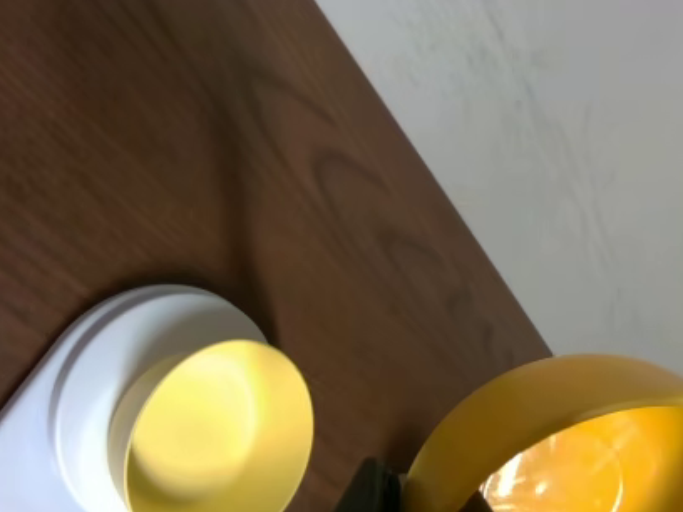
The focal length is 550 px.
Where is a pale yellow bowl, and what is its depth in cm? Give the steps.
Position in the image: (210, 437)
Opposite edges: (115, 482), (312, 421)
Span in the image = √((312 - 115)² + (482 - 421)²) = 206 px
Actual span ≈ 11.7 cm
Distance from the camera = focal length · actual span / span in the image = 550 · 11.7 / 206 = 31.2 cm
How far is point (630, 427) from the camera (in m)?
0.100
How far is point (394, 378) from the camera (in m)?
0.544
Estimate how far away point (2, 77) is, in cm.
27.8
